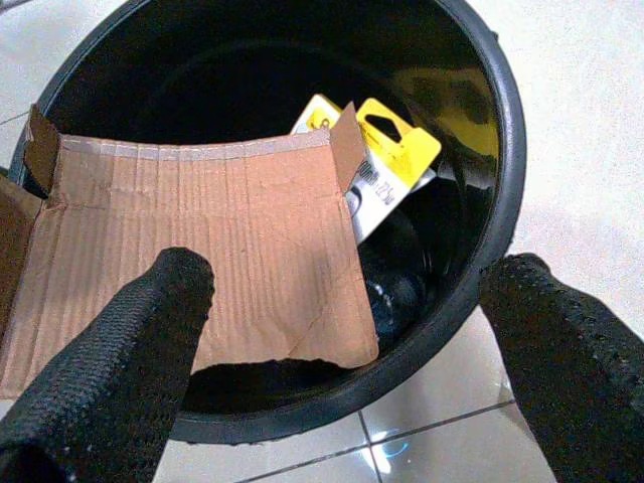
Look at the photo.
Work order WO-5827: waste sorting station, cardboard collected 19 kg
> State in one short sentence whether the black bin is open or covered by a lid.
The black bin is open, with no lid on it.
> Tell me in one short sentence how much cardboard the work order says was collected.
The work order says 19 kg of cardboard was collected.
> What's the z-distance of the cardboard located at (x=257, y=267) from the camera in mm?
Approximately 244 mm.
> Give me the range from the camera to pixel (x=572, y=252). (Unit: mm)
About 409 mm.
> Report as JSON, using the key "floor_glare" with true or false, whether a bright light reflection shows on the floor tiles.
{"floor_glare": true}
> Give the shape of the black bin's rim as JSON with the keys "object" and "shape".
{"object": "black bin rim", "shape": "round"}
